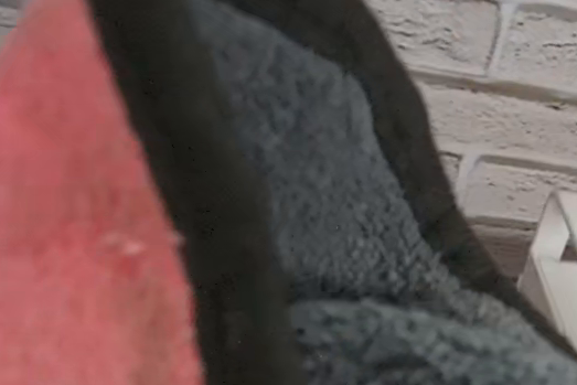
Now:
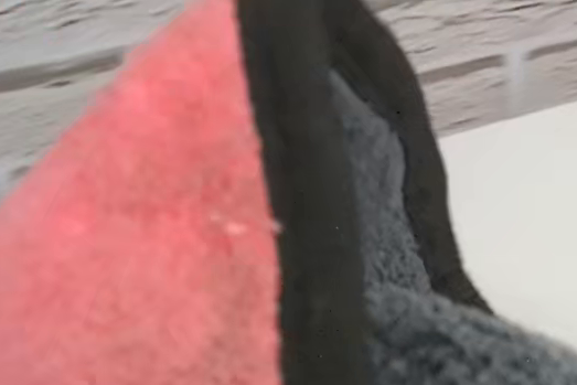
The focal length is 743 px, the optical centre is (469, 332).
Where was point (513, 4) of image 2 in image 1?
out of view
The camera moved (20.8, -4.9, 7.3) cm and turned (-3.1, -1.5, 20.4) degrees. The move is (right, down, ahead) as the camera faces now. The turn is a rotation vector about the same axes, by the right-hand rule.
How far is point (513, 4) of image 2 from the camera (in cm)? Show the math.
Same point in image 1: out of view, so can't triangulate
Depth by eye ≈ 44.5 cm
